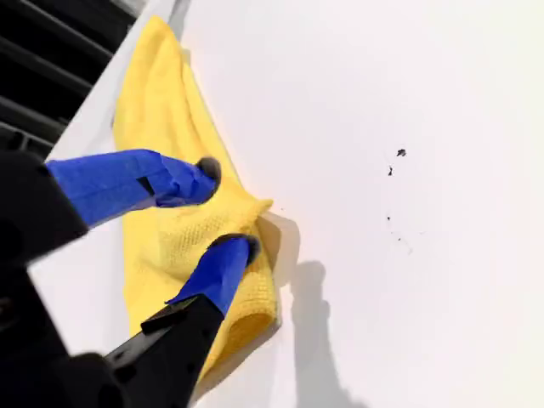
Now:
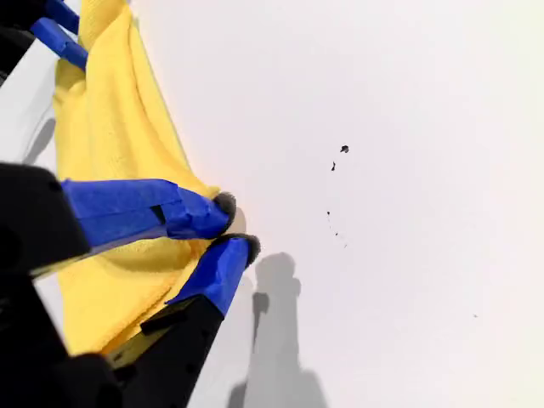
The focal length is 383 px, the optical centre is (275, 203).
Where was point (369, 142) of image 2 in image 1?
[428, 142]
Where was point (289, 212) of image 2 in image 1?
[345, 221]
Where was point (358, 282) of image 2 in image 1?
[428, 289]
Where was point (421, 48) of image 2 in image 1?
[477, 42]
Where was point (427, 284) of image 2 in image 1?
[509, 287]
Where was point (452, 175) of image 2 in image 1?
[528, 168]
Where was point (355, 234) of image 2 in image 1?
[421, 238]
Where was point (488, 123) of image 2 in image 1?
out of view
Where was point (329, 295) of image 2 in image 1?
[396, 304]
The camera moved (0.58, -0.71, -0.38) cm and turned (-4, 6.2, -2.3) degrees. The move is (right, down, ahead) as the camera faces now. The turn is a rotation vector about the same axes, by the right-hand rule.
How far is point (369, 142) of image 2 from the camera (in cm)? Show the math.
Match in image 1: (428, 142)
Lens distortion: small
Without the rotation = (428, 142) rotated by (4, -6.2, 2.3) degrees = (386, 122)
Shift in y = 122 − 142 = -20 px
Pixels from centre = 122 − 203 = -81 px
Depth = (focal length × move down − pixels from centre × move ahead) / shift = (383 × (-0.71) − (-81) × (-0.38)) / (-20) = (-271.93 − 30.78) / (-20) = -302.71 / (-20) = 15.1 cm
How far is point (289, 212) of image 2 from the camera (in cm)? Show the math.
Match in image 1: (345, 221)
Lens distortion: small
Without the rotation = (345, 221) rotated by (4, -6.2, 2.3) degrees = (303, 196)
Shift in y = 196 − 212 = -16 px
Pixels from centre = 196 − 203 = -7 px
Depth = (focal length × move down − pixels from centre × move ahead) / shift = (383 × (-0.71) − (-7) × (-0.38)) / (-16) = (-271.93 − 2.66) / (-16) = -274.59 / (-16) = 17.2 cm
